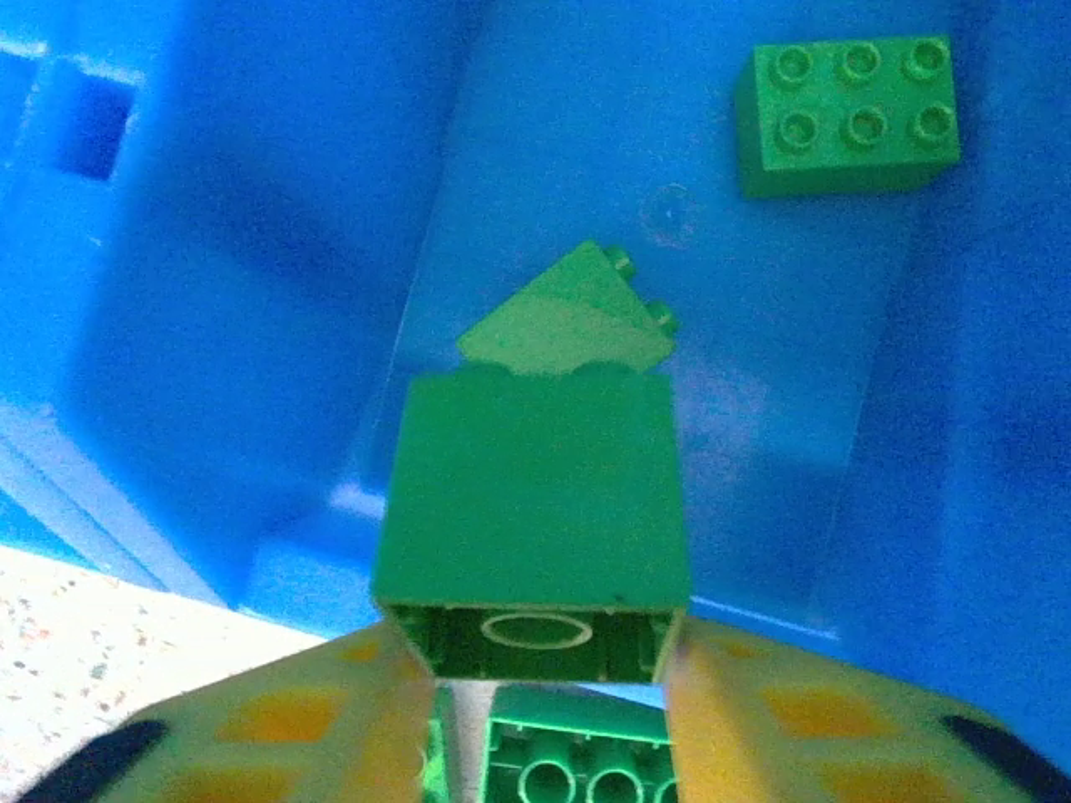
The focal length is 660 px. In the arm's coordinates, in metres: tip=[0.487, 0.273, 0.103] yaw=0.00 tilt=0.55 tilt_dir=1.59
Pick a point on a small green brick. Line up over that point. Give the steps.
Small green brick: at (578, 313)
Spot straight below the gripper: (547, 651)
Error right in the picture ≈ 0.007 m
Error up in the picture ≈ 0.061 m
Picture right, in the arm's axes = (cos(yaw), sin(yaw)) = (cos(0.00), sin(0.00)) = (1.000, 0.000)
Picture up, in the arm's axes = (-sin(yaw), cos(yaw)) = (0.000, 1.000)
Move = error right × picture right + error up × picture up = 0.007 × (1.000, 0.000) + 0.061 × (0.000, 1.000) = (0.007, 0.061) m
Goal = tip + move = (0.487, 0.273) + (0.007, 0.061) = (0.494, 0.334) m
Distance to move = √(0.007² + 0.061²) = 0.061 m
Already lined up (within 0.02 m)? 0.061 ≥ 0.02, so no
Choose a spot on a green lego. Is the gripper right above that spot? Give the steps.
Green lego: at (834, 116)
Spot straight below the gripper: (547, 651)
Error right in the picture ≈ 0.071 m
Error up in the picture ≈ 0.111 m
Picture right, in the arm's axes = (cos(yaw), sin(yaw)) = (cos(0.00), sin(0.00)) = (1.000, 0.000)
Picture up, in the arm's axes = (-sin(yaw), cos(yaw)) = (0.000, 1.000)
Move = error right × picture right + error up × picture up = 0.071 × (1.000, 0.000) + 0.111 × (0.000, 1.000) = (0.071, 0.111) m
Goal = tip + move = (0.487, 0.273) + (0.071, 0.111) = (0.558, 0.384) m
Distance to move = √(0.071² + 0.111²) = 0.132 m
Lined up (within 0.02 m)? 0.132 ≥ 0.02, so no
